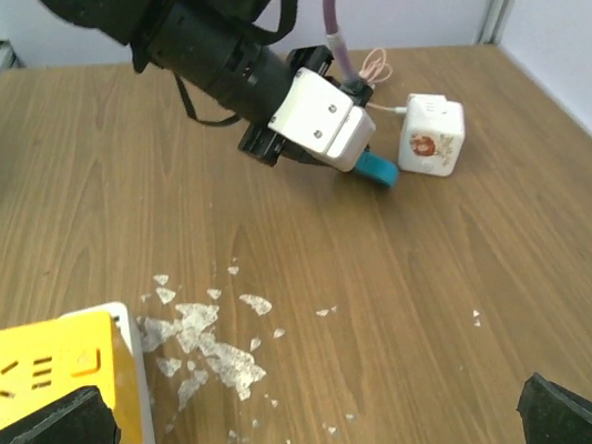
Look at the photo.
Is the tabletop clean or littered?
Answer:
Littered with pale flakes
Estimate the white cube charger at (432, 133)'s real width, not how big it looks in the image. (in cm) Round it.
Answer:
Maybe 6 cm.
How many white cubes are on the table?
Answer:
One
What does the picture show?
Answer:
A black and white robot arm reaches over a wood-grain table with a white cube-shaped object, scattered pale flakes and a yellow and white object on it.
